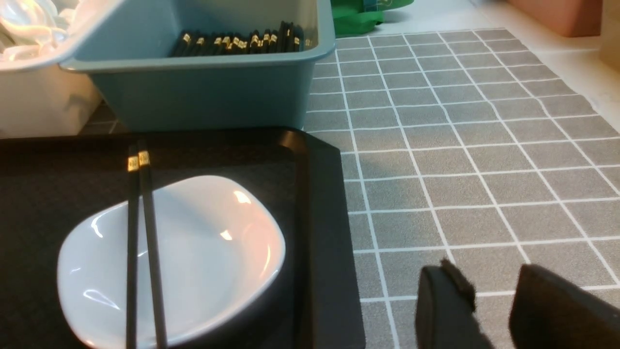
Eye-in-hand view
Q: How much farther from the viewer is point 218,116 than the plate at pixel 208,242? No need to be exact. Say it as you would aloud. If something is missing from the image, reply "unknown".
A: four inches
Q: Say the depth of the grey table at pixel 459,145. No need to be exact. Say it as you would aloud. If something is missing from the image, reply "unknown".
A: sixteen inches
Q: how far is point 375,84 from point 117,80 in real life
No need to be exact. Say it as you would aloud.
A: eleven inches
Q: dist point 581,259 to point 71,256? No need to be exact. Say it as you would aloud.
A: thirteen inches
